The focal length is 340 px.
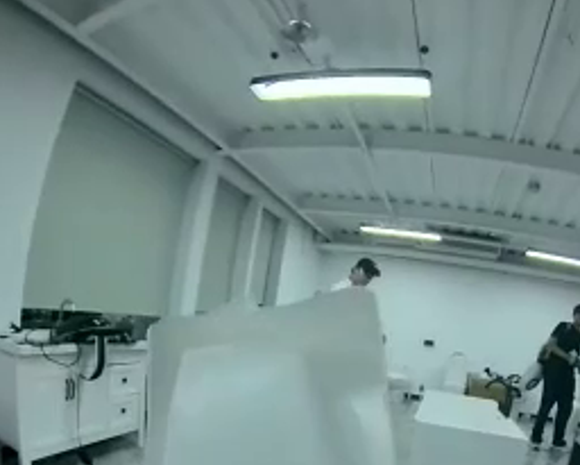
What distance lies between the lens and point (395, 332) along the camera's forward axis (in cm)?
462.8

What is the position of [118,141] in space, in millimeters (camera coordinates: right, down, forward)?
(-1341, -758, 2882)

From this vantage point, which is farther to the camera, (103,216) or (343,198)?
(343,198)

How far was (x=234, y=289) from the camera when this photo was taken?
14.098 ft

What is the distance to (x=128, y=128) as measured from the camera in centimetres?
295.8

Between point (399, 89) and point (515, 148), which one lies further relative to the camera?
point (515, 148)

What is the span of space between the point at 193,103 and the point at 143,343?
1.997m

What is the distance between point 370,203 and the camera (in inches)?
179.00

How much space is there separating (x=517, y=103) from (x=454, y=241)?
267.2 cm

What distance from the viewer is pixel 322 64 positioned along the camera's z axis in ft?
7.228

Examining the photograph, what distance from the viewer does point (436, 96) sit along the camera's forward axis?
2.439 meters

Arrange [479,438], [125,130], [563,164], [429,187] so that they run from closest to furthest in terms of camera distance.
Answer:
1. [479,438]
2. [563,164]
3. [125,130]
4. [429,187]

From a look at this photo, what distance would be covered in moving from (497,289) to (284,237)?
10.178 feet

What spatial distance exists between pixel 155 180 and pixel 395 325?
11.439 feet

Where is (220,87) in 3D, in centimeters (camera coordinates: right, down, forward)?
(-57.3, -117.1, 298.3)

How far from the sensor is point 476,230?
428.7 cm

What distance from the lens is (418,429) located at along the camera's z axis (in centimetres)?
168.8
